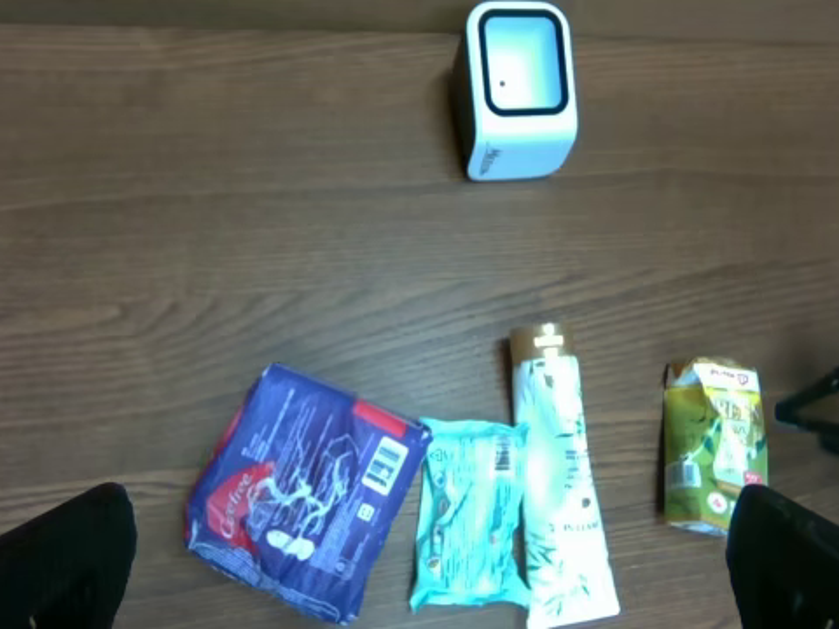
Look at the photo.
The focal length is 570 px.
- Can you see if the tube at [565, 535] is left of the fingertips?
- No
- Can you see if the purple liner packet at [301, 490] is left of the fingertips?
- Yes
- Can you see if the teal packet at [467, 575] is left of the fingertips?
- No
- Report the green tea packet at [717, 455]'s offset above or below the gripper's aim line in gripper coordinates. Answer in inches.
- Down: 8.0 inches
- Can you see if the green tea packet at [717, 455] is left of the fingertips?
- No
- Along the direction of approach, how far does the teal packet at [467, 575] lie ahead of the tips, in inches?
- 7.6 inches
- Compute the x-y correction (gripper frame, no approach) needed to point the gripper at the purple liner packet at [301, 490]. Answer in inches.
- Left: 2.9 inches, down: 6.8 inches
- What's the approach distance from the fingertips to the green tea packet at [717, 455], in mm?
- 260 millimeters
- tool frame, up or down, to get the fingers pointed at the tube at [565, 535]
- Down
